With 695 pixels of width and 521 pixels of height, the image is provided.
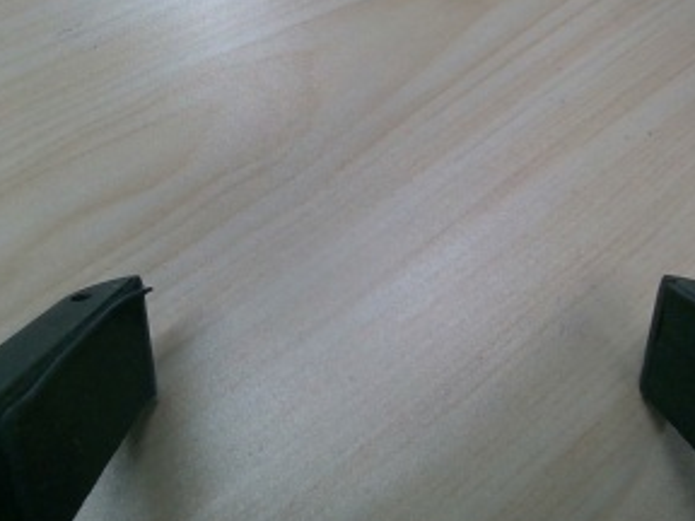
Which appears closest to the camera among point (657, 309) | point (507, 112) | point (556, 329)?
point (657, 309)

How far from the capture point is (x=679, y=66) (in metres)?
0.14

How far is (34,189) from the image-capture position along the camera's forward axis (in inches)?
4.69

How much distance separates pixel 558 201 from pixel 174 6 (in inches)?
4.61

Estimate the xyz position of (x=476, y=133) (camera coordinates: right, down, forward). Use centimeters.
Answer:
(3.1, -3.1, 12.7)

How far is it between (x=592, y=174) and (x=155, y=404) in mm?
107

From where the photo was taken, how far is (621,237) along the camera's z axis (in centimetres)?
11.5

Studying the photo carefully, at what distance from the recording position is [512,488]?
9.1 centimetres

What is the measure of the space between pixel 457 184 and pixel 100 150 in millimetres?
85

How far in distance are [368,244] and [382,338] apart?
21 mm

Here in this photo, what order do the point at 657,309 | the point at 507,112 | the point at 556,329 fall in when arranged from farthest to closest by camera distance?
1. the point at 507,112
2. the point at 556,329
3. the point at 657,309

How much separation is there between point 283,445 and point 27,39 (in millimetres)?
129

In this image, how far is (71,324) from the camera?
6.9 cm

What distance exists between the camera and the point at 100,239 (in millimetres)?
113

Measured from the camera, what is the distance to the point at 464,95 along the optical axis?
0.13 m

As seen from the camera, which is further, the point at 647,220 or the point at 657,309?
the point at 647,220

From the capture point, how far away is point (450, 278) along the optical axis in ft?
0.36

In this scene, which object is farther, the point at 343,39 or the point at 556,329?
the point at 343,39

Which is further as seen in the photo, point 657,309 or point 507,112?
point 507,112

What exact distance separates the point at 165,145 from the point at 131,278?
54 mm

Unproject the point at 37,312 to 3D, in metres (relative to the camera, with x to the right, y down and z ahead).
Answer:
(-0.063, 0.011, 0.105)

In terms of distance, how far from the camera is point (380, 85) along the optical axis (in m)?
0.14

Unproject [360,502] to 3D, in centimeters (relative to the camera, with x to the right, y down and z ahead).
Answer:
(0.2, 4.2, 9.0)
